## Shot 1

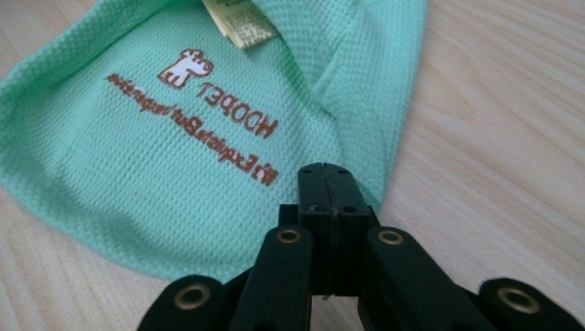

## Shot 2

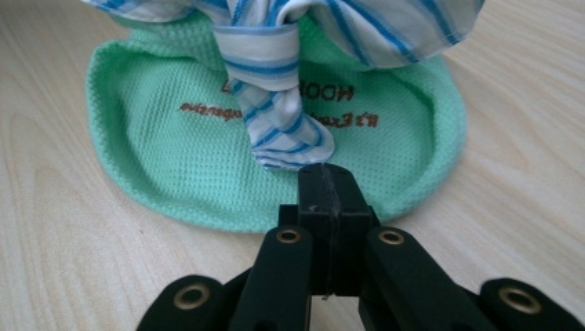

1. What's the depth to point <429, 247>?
116 millimetres
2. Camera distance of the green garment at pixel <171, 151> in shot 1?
104 millimetres
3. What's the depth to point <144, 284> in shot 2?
118 millimetres
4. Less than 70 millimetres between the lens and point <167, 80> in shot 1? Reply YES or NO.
NO
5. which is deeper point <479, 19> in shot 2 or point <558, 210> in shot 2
point <479, 19> in shot 2
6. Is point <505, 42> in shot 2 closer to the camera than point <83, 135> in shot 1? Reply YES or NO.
NO
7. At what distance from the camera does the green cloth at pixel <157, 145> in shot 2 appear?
147 millimetres
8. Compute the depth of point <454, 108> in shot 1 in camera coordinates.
128 millimetres
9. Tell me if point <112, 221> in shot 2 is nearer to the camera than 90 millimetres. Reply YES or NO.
NO
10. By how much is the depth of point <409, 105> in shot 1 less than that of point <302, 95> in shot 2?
28 millimetres
